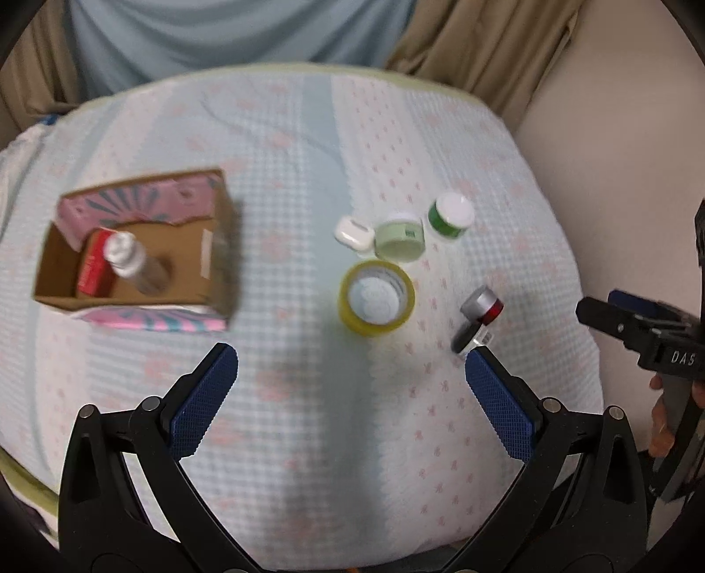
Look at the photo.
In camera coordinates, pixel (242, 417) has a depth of 0.269 m.
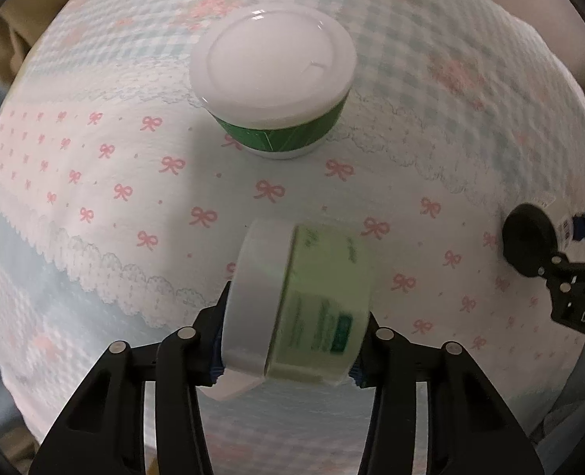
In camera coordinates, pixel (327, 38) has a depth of 0.072 m.
